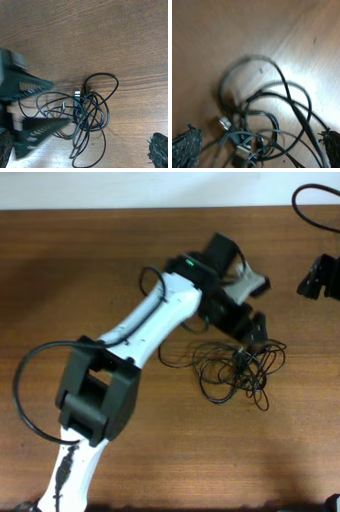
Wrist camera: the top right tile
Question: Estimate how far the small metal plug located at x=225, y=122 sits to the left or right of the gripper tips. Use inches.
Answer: left by 2.0 in

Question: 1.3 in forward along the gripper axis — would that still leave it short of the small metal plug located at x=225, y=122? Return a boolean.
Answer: true

